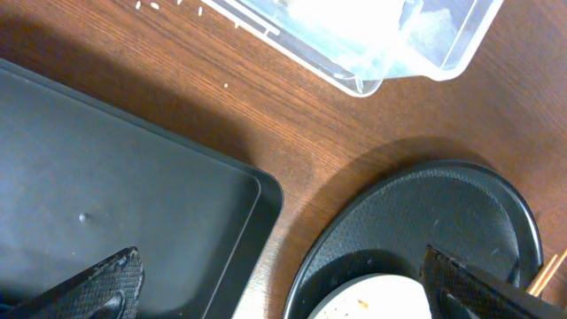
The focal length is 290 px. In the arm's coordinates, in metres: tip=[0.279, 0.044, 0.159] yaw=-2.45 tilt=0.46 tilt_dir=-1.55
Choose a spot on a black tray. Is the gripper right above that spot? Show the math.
Black tray: at (447, 205)
Going straight down, the gripper lands at: (228, 178)
Offset right in the image: about 0.254 m
Offset up in the image: about -0.043 m
Image right, in the arm's axes = (cos(yaw), sin(yaw)) = (cos(-2.45), sin(-2.45)) = (-0.770, -0.638)
Image up, in the arm's axes = (-sin(yaw), cos(yaw)) = (0.638, -0.770)
Move = offset right * image right + offset up * image up = 0.254 * (-0.770, -0.638) + (-0.043) * (0.638, -0.770) = (-0.223, -0.129) m
Target = tip + move = (0.279, 0.044) + (-0.223, -0.129) = (0.056, -0.085) m
Length of the move = sqrt((-0.223)^2 + (-0.129)^2) = 0.258 m
Lined up (within 0.02 m)? 0.258 >= 0.02, so no
